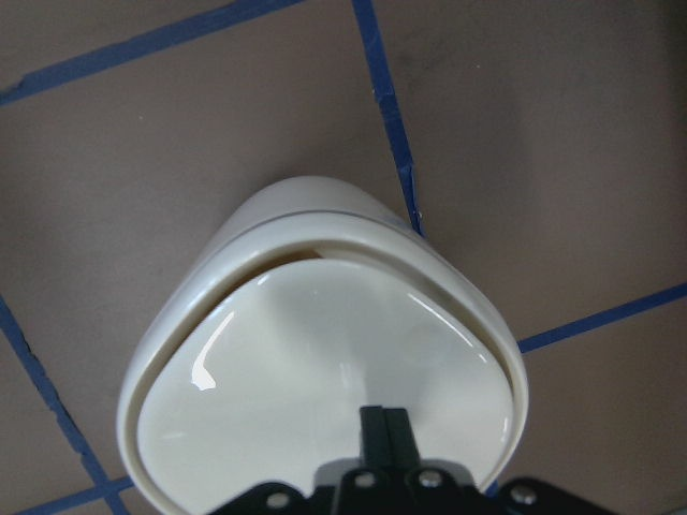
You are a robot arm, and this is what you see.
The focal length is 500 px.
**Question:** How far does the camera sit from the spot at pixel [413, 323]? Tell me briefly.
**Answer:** Close to 15.1 cm.

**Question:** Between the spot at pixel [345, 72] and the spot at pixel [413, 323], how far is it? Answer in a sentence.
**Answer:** It's about 16.4 cm.

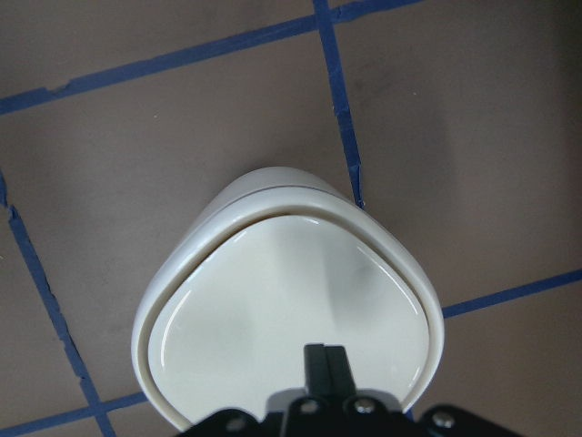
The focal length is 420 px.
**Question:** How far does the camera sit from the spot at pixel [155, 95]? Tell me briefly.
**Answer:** Close to 28.4 cm.

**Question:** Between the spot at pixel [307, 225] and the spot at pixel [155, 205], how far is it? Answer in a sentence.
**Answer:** It's about 16.9 cm.

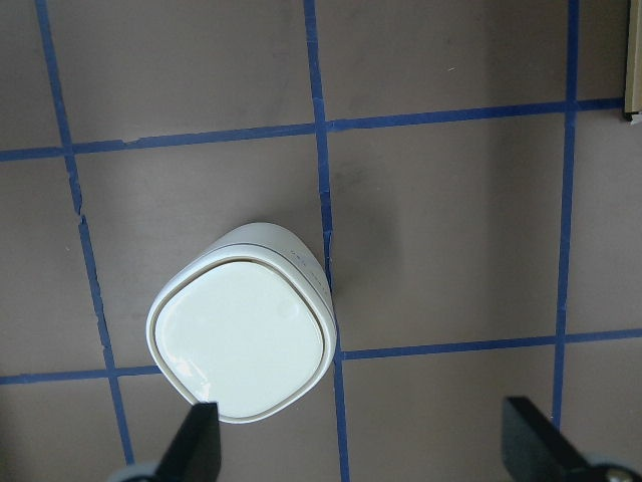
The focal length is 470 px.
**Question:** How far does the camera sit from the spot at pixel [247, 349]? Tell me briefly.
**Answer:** Close to 34.7 cm.

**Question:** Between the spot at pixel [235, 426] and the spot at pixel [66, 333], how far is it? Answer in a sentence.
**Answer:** It's about 20.6 cm.

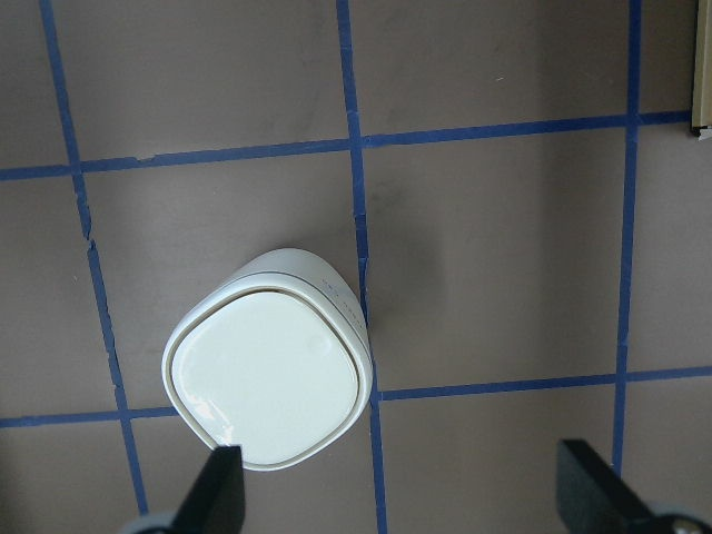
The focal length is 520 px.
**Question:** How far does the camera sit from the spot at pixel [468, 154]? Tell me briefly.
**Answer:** Close to 44.6 cm.

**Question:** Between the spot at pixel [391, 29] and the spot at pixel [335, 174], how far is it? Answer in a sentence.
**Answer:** It's about 12.6 cm.

